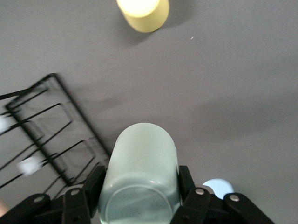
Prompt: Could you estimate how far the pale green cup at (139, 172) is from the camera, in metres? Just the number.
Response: 0.117

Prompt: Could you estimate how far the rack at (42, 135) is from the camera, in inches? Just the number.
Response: 15.2

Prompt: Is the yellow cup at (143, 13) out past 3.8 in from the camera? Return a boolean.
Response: True

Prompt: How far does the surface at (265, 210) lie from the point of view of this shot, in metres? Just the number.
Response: 0.409

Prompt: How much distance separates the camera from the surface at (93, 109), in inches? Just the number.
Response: 14.2

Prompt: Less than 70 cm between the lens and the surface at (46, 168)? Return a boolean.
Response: True

